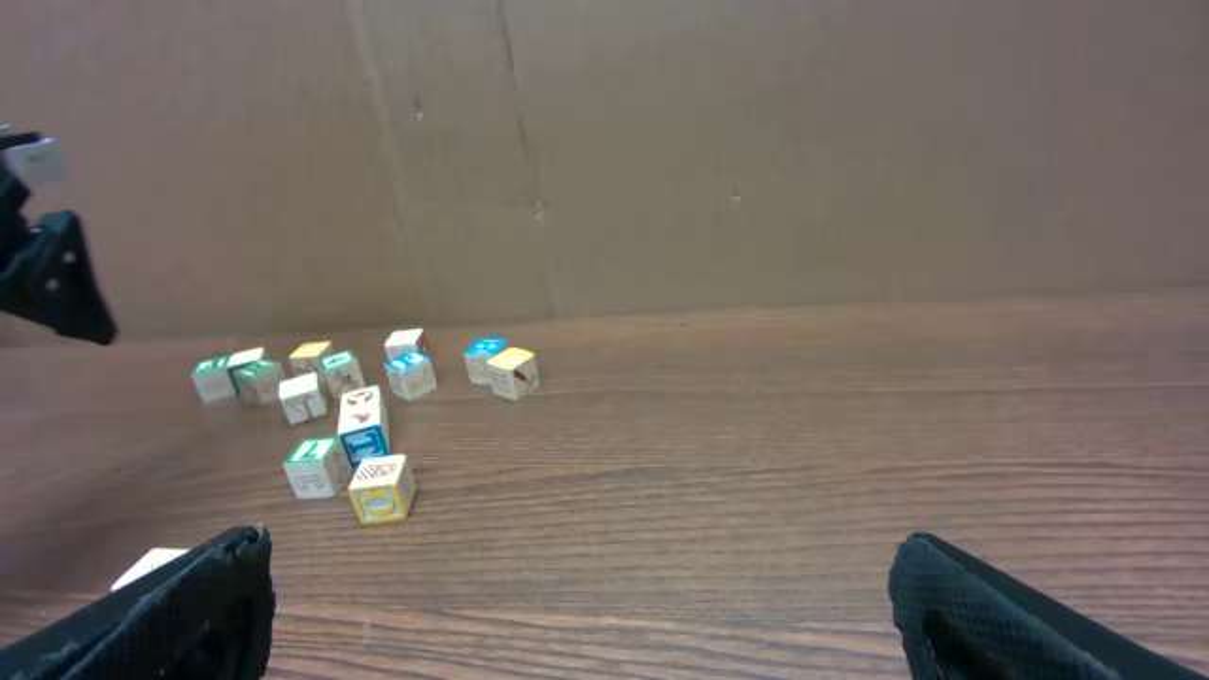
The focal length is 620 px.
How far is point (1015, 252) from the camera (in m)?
0.55
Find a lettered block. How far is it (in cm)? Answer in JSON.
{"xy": [363, 427], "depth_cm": 44.1}
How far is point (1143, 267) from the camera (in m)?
0.54
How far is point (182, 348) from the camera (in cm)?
71.1
